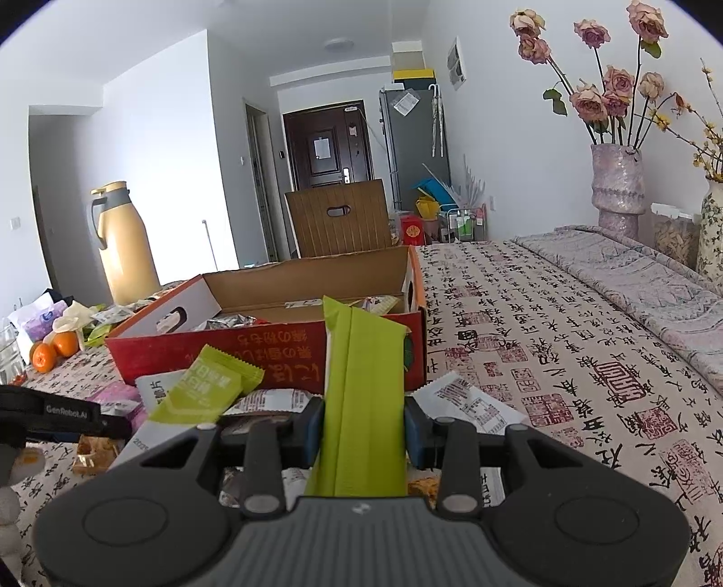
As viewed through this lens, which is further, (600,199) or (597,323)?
(600,199)

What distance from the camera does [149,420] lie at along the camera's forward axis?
177mm

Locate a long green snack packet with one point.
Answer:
[361, 398]

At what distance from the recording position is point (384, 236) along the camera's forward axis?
4.215 ft

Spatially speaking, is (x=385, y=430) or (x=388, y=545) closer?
(x=388, y=545)

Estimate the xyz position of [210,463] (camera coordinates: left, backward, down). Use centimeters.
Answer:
(3.8, -7.2, 3.4)

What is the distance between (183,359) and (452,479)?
0.895 ft

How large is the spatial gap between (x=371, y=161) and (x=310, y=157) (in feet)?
2.865

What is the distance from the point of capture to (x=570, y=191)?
0.901m

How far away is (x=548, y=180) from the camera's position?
1.041 metres

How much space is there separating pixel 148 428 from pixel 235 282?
0.334m

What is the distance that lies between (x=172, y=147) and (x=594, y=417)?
3.267m

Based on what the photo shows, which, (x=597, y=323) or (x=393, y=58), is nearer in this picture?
(x=597, y=323)

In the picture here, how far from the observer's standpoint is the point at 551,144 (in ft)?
3.080

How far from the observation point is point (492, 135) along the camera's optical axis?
1520mm

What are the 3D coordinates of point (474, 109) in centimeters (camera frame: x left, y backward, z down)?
(-69.2, -169.8, -134.7)

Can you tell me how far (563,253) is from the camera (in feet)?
1.777

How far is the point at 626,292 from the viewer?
1.156ft
